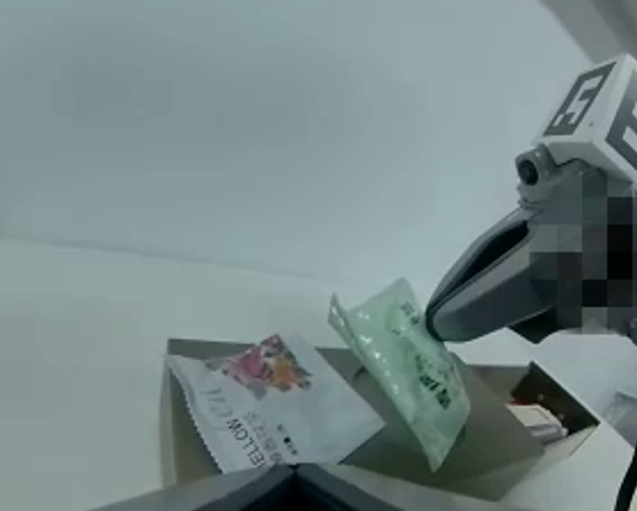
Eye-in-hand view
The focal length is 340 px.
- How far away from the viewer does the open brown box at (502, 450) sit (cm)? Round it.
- Roughly 19cm
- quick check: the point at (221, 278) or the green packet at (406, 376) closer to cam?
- The green packet at (406, 376)
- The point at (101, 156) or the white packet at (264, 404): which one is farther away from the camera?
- The point at (101, 156)
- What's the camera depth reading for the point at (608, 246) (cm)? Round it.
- Roughly 15cm
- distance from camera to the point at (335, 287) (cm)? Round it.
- Roughly 53cm
